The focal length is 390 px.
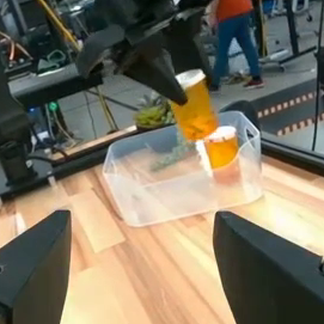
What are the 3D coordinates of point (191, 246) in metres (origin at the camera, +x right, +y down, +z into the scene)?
(0.032, 0.095, 0.441)

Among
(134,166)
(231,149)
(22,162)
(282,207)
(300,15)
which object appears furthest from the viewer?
(300,15)

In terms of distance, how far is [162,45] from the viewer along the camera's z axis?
1.313 ft

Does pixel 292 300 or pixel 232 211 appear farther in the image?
pixel 232 211

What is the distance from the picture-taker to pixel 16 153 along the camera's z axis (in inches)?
27.95

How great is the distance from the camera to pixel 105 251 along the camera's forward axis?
1.550ft

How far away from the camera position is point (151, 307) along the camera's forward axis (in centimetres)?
36.4

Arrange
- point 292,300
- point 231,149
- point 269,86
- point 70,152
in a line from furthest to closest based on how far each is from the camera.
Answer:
point 269,86
point 70,152
point 231,149
point 292,300

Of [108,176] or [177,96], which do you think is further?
[108,176]

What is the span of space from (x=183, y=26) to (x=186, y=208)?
218 millimetres

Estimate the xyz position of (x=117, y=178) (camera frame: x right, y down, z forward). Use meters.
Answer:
(-0.058, 0.021, 0.490)

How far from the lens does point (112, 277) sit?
1.382 ft

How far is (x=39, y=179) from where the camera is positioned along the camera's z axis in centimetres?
72.5

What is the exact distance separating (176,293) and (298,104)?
3.154 m

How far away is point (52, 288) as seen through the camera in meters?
0.080

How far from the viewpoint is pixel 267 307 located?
0.081 meters

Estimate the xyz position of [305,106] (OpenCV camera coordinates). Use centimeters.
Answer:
(110.7, -43.1, 318.3)

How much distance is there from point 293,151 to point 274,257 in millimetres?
522

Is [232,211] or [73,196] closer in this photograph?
[232,211]

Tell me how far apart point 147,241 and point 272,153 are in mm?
254

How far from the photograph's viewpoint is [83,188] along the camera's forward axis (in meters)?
0.680

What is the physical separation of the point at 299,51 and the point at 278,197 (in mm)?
4342

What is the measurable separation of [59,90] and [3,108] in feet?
1.765
